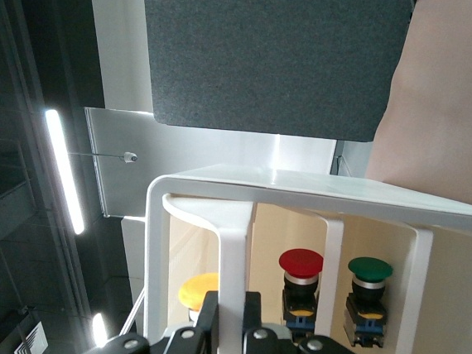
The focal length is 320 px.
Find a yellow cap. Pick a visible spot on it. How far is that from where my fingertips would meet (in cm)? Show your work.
Where the fingertips would meet: at (232, 321), depth ≈ 16.4 cm
Yellow cap: at (192, 292), depth ≈ 24.2 cm
Ahead = object depth - fingertip depth = 24.2 - 16.4 = 7.8 cm
Right of the fingertips ≈ -3.5 cm
Down from the fingertips ≈ 0.7 cm
Total distance = √(ahead² + right² + down²) = √(7.8² + (-3.5)² + 0.7²) = 8.6 cm
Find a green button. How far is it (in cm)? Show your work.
Pixel: (368, 269)
Edge pixels: (350, 270), (392, 270)
Apparent span = 392 - 350 = 42 px
Real span ≈ 3.6 cm
Depth = focal length × real span / apparent span = 320 × 3.6 / 42 = 27.4 cm
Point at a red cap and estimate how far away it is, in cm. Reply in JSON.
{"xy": [302, 263], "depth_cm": 27.7}
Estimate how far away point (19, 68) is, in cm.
301.9
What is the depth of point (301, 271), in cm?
26.5
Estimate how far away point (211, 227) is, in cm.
15.8
